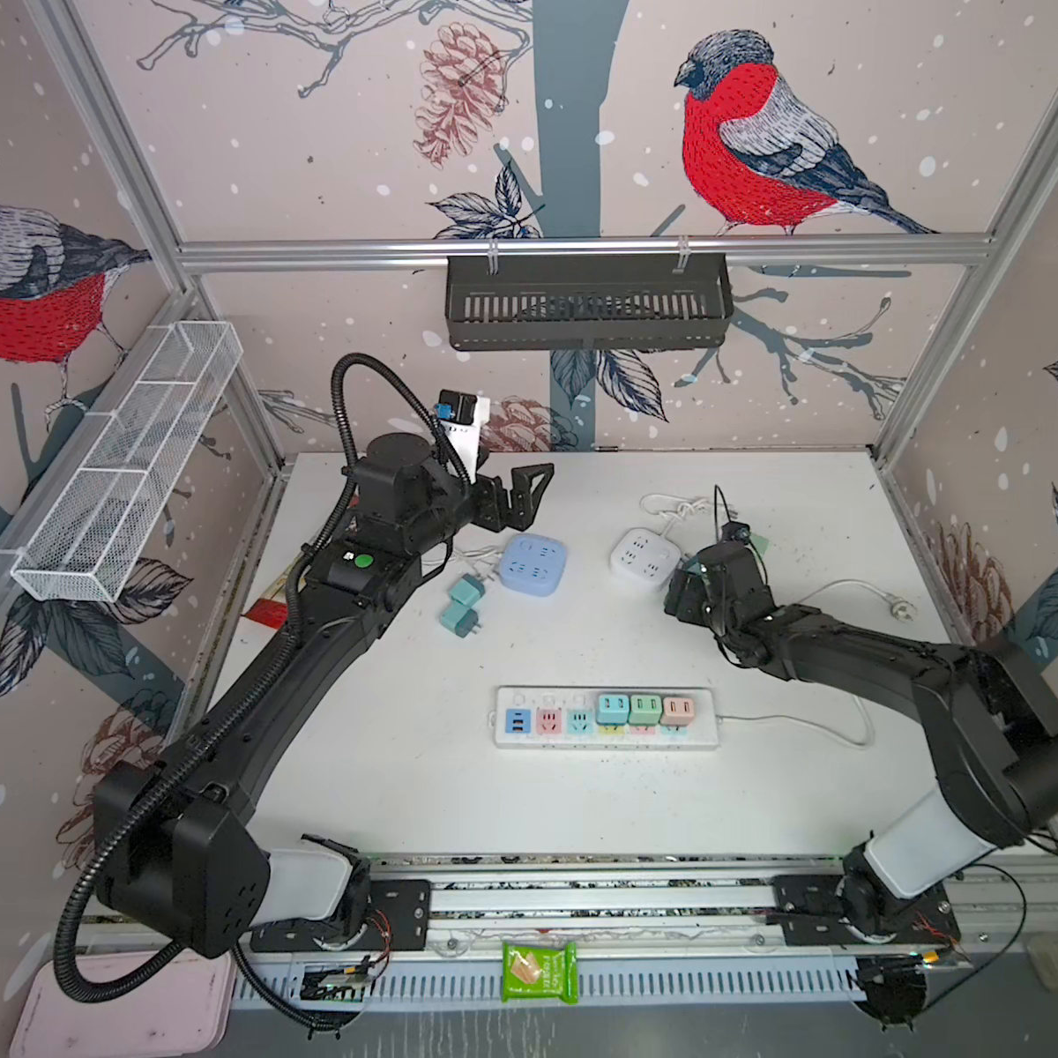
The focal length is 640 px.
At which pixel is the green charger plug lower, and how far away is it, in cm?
(644, 709), 83.4 cm
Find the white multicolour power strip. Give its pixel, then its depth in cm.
(567, 718), 87.5 cm
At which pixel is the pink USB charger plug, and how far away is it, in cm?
(678, 711), 83.3 cm
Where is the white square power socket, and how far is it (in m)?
(651, 557), 1.044 m
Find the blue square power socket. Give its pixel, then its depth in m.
(535, 564), 1.042 m
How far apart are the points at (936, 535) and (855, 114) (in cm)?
68.1
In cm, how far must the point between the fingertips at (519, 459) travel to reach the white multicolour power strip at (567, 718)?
36.9
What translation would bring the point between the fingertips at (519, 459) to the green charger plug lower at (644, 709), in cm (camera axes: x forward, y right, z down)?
8.0, 16.0, 31.8
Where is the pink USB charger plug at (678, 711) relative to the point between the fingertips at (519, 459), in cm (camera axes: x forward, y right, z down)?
7.9, 20.3, 32.2
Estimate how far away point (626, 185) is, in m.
0.905
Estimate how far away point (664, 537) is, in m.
1.083
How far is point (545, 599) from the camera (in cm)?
102.4
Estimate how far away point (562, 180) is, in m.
0.906
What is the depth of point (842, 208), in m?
0.927
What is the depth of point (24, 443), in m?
0.706
